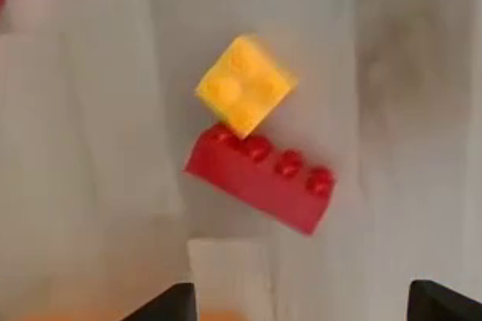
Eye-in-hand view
**What does the yellow block at column 245, row 85 measure across, in inches? Return JSON.**
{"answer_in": 1.3}

**How far into the scene is the yellow block at column 245, row 85, counting from the camera, in inches? Return JSON.**
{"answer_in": 8.8}

